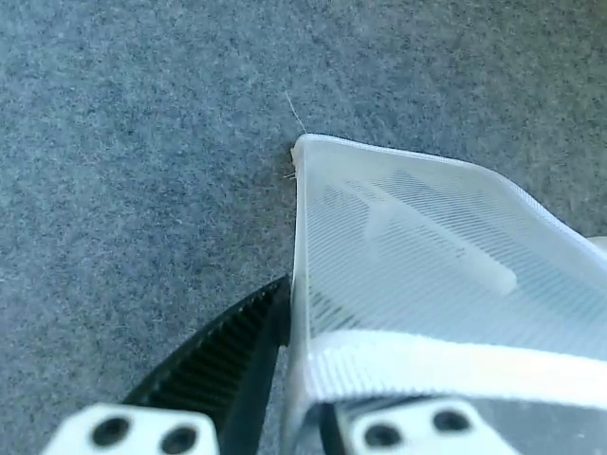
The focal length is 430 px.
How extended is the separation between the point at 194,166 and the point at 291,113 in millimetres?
71

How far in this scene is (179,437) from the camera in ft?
0.245

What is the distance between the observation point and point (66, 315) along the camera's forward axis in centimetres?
24.8

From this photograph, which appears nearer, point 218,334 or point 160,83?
point 218,334

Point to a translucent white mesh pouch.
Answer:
(417, 257)

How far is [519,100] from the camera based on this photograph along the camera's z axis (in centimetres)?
29.4

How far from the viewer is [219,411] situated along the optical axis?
84 mm

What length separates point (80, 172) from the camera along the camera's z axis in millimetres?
259

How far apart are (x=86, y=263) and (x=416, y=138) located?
219 mm

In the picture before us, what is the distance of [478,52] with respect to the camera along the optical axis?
0.295 meters

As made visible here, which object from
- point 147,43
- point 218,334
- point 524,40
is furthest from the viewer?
point 524,40

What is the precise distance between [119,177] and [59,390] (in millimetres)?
127

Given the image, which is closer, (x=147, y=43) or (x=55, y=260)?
(x=55, y=260)

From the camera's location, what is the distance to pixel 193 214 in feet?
0.862

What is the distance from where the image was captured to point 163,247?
0.849 feet

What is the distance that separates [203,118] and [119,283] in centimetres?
11.4

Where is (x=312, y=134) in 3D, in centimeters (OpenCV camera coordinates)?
(0.6, -6.1, 27.5)

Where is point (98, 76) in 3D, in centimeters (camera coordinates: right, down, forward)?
(-12.8, -9.5, 26.8)
